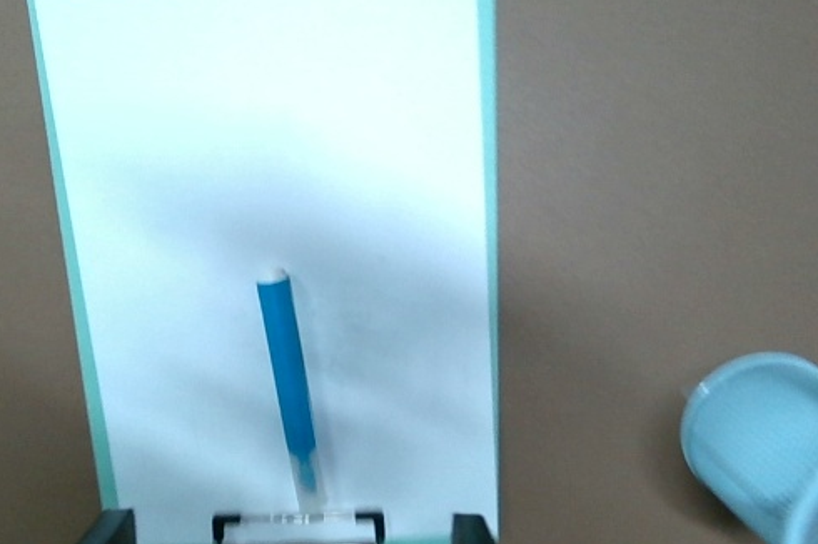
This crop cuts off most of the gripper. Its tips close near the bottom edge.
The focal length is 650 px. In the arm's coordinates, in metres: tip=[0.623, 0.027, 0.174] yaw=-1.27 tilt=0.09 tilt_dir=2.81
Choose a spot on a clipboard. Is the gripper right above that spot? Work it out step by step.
Clipboard: at (261, 115)
Spot straight below the gripper: (335, 351)
Gap right in the picture ~ -0.035 m
Gap up in the picture ~ 0.121 m
Picture right, in the arm's axes = (cos(yaw), sin(yaw)) = (cos(-1.27), sin(-1.27)) = (0.296, -0.955)
Picture up, in the arm's axes = (-sin(yaw), cos(yaw)) = (0.955, 0.296)
Move = gap right * picture right + gap up * picture up = -0.035 * (0.296, -0.955) + 0.121 * (0.955, 0.296) = (0.105, 0.069) m
New position = tip + move = (0.623, 0.027) + (0.105, 0.069) = (0.728, 0.096) m
Distance to move = sqrt(0.105**2 + 0.069**2) = 0.126 m
Lined up (within 0.02 m)? 0.126 >= 0.02, so no
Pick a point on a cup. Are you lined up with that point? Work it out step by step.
Cup: at (777, 434)
Spot straight below the gripper: (335, 351)
Gap right in the picture ~ 0.224 m
Gap up in the picture ~ -0.040 m
Picture right, in the arm's axes = (cos(yaw), sin(yaw)) = (cos(-1.27), sin(-1.27)) = (0.296, -0.955)
Picture up, in the arm's axes = (-sin(yaw), cos(yaw)) = (0.955, 0.296)
Move = gap right * picture right + gap up * picture up = 0.224 * (0.296, -0.955) + (-0.040) * (0.955, 0.296) = (0.028, -0.226) m
New position = tip + move = (0.623, 0.027) + (0.028, -0.226) = (0.651, -0.199) m
Distance to move = sqrt(0.028**2 + (-0.226)**2) = 0.228 m
Lined up (within 0.02 m)? 0.228 >= 0.02, so no
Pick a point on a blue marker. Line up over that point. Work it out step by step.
Blue marker: at (276, 292)
Spot straight below the gripper: (335, 351)
Gap right in the picture ~ -0.028 m
Gap up in the picture ~ 0.035 m
Picture right, in the arm's axes = (cos(yaw), sin(yaw)) = (cos(-1.27), sin(-1.27)) = (0.296, -0.955)
Picture up, in the arm's axes = (-sin(yaw), cos(yaw)) = (0.955, 0.296)
Move = gap right * picture right + gap up * picture up = -0.028 * (0.296, -0.955) + 0.035 * (0.955, 0.296) = (0.025, 0.037) m
New position = tip + move = (0.623, 0.027) + (0.025, 0.037) = (0.648, 0.064) m
Distance to move = sqrt(0.025**2 + 0.037**2) = 0.045 m
Lined up before moving (within 0.02 m)? 0.045 >= 0.02, so no
